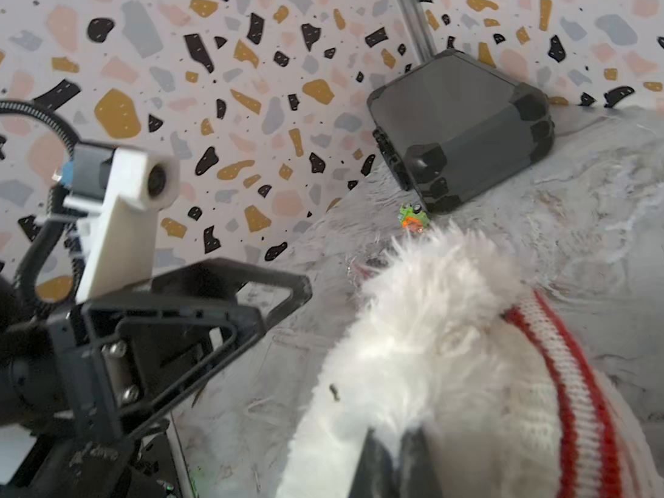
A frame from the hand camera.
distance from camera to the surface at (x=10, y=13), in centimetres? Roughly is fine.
Approximately 57 centimetres

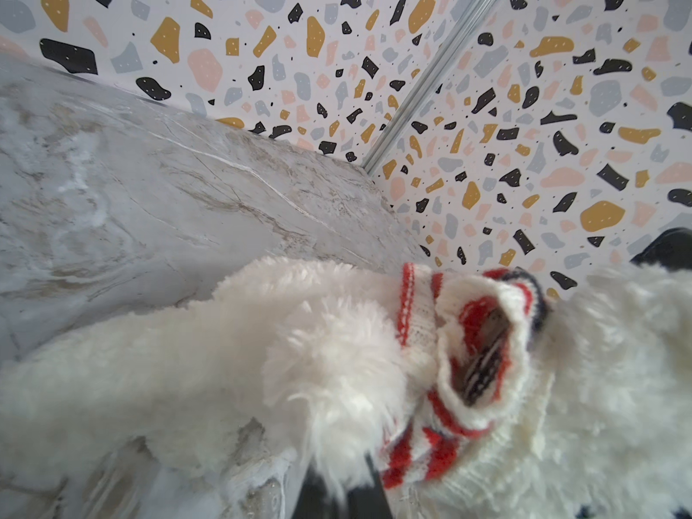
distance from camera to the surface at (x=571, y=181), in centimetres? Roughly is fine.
Approximately 63 centimetres

